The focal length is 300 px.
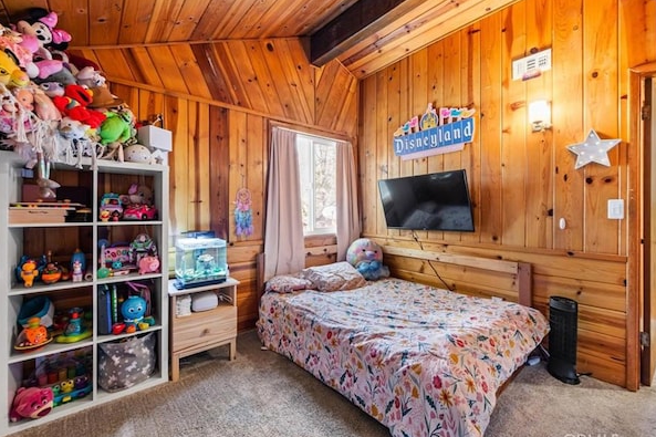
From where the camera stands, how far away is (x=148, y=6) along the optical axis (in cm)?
198

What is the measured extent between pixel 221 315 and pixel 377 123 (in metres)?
2.78

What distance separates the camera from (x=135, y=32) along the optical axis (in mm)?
2227

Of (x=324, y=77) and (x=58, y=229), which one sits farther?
(x=324, y=77)

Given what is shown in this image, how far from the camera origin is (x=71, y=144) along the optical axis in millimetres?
1720

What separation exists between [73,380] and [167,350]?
518 mm

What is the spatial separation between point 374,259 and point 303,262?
0.80m

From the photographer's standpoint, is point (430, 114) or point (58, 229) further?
point (430, 114)

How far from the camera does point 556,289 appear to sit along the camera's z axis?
7.71 feet

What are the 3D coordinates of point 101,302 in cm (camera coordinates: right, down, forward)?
(-143, 53, 193)

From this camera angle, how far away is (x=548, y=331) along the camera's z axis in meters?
2.28

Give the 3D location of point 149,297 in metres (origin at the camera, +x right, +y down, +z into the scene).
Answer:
(-1.27, 0.56, 2.18)

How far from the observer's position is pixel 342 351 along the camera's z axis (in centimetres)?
193

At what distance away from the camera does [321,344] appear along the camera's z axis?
2.09 metres

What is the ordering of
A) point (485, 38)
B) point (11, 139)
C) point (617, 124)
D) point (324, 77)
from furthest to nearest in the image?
point (324, 77)
point (485, 38)
point (617, 124)
point (11, 139)

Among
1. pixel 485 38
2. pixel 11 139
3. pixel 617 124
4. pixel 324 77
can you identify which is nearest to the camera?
pixel 11 139

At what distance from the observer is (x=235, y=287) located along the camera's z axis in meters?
2.45

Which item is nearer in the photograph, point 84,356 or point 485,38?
point 84,356

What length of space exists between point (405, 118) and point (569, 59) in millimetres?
1498

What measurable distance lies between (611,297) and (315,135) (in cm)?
296

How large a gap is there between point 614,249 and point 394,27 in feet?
8.82

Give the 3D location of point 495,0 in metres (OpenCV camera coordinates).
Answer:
(1.42, -1.86, 2.52)

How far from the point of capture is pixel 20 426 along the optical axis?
65.8 inches
